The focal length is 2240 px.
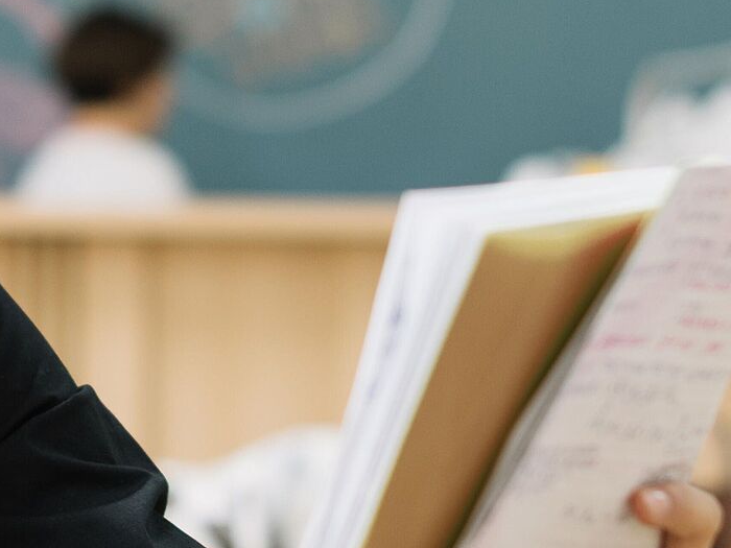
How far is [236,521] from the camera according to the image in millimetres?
2928

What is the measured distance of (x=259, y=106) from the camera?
5.42 metres

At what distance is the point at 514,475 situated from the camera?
0.94 metres

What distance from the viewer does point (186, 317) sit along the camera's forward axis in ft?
12.8

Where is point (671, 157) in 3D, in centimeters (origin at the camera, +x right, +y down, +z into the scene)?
(70, -27, 533)

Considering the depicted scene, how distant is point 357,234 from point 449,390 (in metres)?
3.07

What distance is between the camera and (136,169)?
4920mm

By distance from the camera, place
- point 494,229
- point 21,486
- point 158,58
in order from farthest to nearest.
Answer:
point 158,58, point 21,486, point 494,229

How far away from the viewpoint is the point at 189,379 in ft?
12.9

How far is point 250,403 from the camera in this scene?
394cm

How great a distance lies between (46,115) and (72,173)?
1.34 ft

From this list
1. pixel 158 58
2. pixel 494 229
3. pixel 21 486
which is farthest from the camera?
pixel 158 58

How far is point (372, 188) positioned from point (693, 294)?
4555 millimetres

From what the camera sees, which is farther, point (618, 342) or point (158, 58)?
point (158, 58)

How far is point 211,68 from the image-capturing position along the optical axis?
17.7 ft

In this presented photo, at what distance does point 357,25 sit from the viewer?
5.48 metres

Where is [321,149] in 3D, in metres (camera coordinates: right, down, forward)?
(-0.11, -0.30, 5.46)

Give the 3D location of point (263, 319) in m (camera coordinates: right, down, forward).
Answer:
(-0.18, 0.08, 3.96)

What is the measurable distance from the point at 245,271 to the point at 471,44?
176 centimetres

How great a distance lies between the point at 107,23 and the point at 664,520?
417 centimetres

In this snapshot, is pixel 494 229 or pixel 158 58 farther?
pixel 158 58

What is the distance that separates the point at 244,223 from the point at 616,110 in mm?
1957

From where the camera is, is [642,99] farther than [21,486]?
Yes
